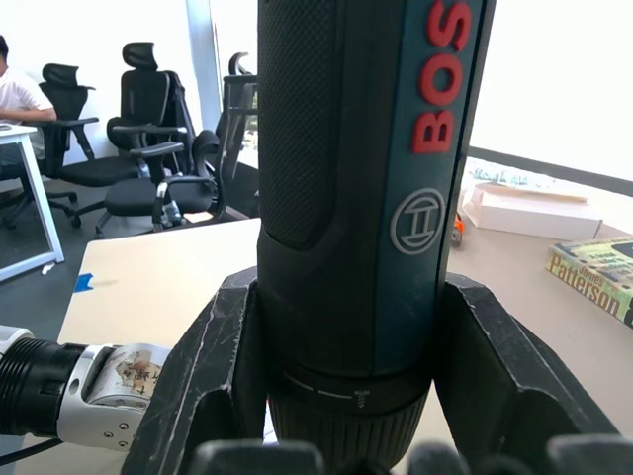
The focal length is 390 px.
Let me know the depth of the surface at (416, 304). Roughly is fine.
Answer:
about 0.07 meters
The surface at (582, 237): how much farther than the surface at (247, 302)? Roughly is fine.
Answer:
about 0.50 meters
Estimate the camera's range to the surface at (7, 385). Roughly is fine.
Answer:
about 0.22 meters
